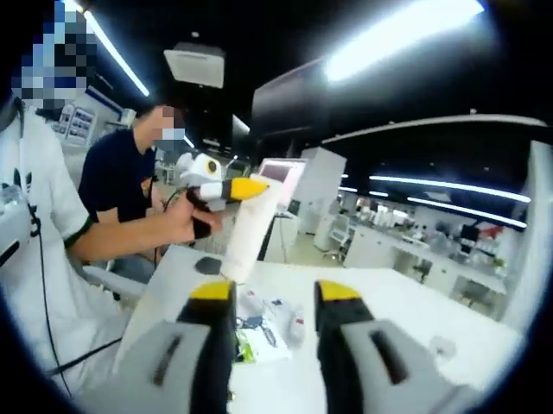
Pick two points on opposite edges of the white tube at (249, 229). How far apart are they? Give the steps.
True span: about 4.3 cm
Edges: (235, 224), (264, 235)
Span in pixels = sqrt((264 - 235)^2 + (235 - 224)^2) = 31 px
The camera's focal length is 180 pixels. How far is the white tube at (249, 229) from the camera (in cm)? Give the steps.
Depth = focal length * true span / span in pixels = 180 * 4.3 / 31 = 25.0 cm
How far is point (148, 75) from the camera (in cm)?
239.8
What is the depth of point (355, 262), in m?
2.726
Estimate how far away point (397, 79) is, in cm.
143.6
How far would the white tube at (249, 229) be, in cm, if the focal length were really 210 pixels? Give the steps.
Depth = focal length * true span / span in pixels = 210 * 4.3 / 31 = 29.1 cm
